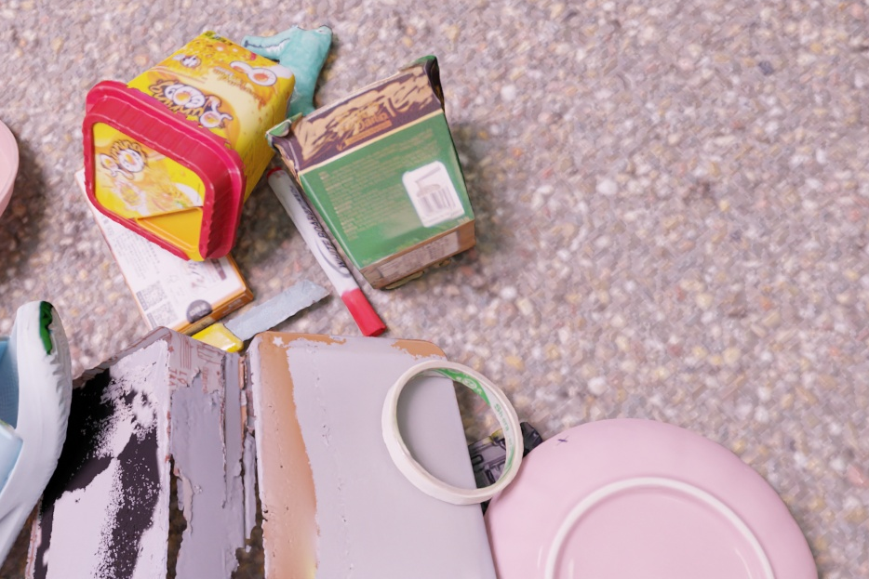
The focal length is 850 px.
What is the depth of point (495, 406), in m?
0.490
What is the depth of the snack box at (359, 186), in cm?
55.8
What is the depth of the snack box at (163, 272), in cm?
62.4
